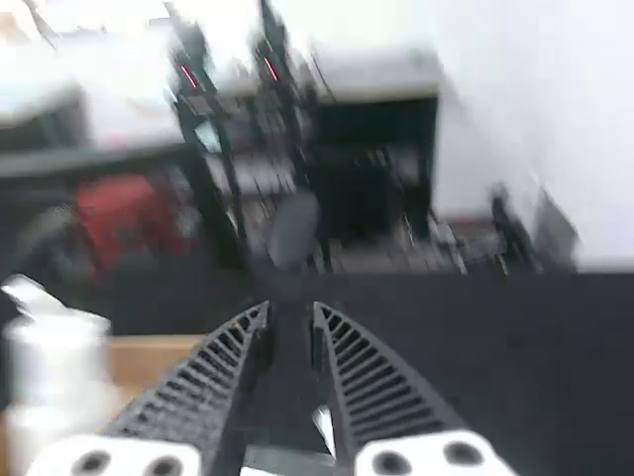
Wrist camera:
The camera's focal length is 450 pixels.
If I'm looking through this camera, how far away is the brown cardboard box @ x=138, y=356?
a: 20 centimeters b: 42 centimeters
b
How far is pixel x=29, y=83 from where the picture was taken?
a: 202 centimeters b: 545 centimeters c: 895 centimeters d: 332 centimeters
a
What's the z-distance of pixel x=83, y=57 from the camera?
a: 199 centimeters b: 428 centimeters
a
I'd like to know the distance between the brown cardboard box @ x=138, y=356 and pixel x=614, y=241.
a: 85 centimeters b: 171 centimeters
a
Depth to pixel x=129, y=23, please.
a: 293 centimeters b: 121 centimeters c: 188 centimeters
c
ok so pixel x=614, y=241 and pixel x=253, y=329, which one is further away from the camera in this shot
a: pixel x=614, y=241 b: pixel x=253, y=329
a
